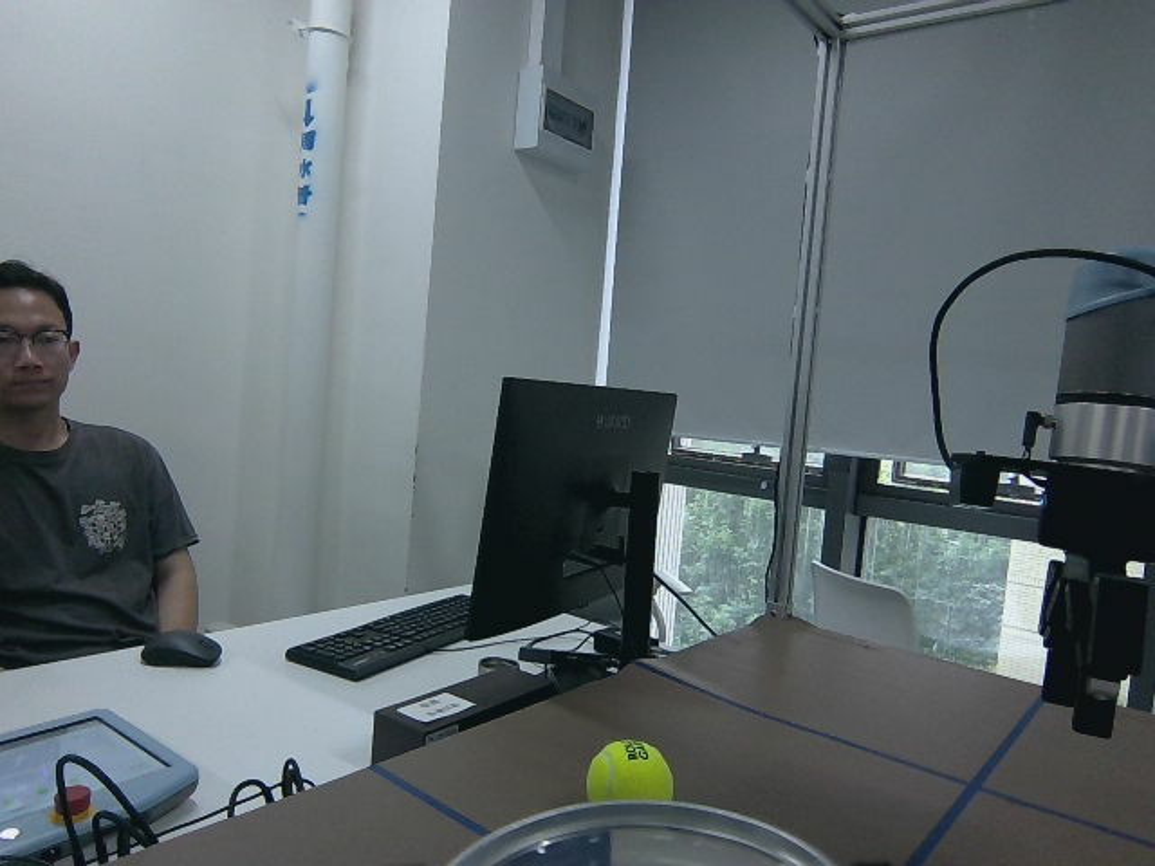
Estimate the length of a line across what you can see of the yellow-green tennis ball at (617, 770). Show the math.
Physical span ~ 6.2 cm
Edge pixels: (589, 770), (668, 770)
Span in pixels = 668 - 589 = 79 px
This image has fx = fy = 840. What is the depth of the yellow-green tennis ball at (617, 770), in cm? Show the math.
Depth = focal length * physical span / span in pixels = 840 * 6.2 / 79 = 65.9 cm
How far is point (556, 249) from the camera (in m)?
2.78
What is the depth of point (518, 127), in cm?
258.1
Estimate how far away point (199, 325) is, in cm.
251.1
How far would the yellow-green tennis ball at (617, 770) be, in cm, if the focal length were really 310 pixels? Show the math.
Depth = focal length * physical span / span in pixels = 310 * 6.2 / 79 = 24.3 cm
